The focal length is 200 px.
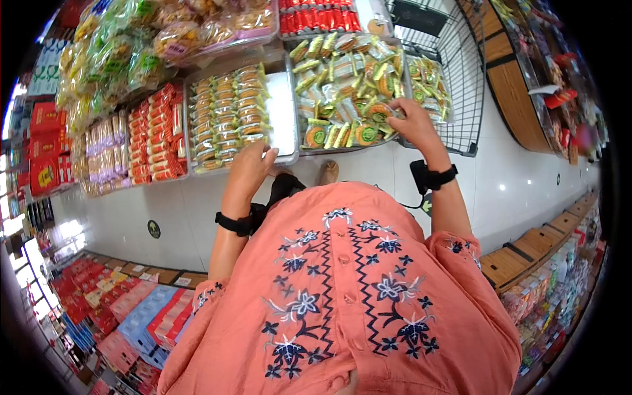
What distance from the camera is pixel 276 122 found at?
52.0cm

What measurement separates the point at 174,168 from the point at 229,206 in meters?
0.277

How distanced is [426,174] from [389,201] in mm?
97

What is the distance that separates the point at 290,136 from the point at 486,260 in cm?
205.4

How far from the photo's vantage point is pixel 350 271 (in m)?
0.182

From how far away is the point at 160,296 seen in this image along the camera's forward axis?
112.2 centimetres

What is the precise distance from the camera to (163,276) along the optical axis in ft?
4.550

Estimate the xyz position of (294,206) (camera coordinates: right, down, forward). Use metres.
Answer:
(-0.016, 0.018, 0.325)

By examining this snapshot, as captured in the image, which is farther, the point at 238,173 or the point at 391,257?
the point at 238,173

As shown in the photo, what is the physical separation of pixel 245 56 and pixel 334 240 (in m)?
0.526

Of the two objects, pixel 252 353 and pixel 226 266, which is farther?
pixel 226 266

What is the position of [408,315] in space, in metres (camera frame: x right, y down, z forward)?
(0.086, 0.098, 0.129)

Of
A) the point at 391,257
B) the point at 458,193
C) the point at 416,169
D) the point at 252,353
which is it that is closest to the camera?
the point at 252,353

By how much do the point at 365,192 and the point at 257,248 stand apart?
0.681ft

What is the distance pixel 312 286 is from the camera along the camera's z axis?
17.9 cm

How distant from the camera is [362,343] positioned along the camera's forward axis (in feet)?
0.367

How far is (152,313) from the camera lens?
92.9 cm

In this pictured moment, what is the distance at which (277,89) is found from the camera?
491 mm

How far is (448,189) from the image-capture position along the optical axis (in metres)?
0.297

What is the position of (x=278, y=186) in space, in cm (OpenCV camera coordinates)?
(-17.4, -6.7, 136.3)

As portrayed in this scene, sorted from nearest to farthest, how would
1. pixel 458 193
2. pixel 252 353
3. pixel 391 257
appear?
pixel 252 353 → pixel 391 257 → pixel 458 193

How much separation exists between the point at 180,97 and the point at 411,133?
57.5cm
